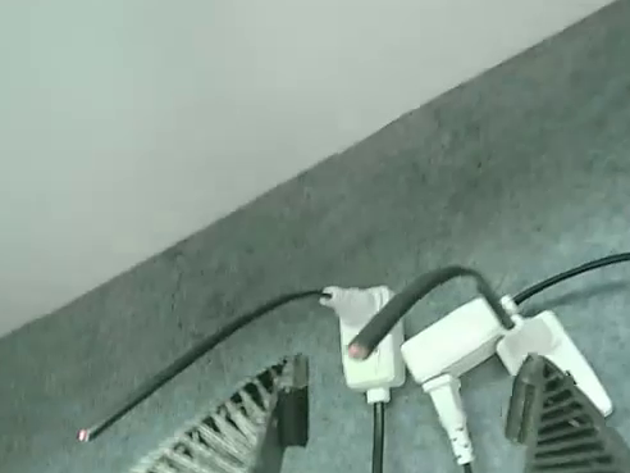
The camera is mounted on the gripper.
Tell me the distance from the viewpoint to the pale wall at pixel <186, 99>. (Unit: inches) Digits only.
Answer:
12
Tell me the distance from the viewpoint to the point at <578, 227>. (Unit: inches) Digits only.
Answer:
11
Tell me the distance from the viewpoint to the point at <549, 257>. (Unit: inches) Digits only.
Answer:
11
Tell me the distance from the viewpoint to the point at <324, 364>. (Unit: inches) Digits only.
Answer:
13
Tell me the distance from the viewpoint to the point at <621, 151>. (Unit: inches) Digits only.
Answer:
11
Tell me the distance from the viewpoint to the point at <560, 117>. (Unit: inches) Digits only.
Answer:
12
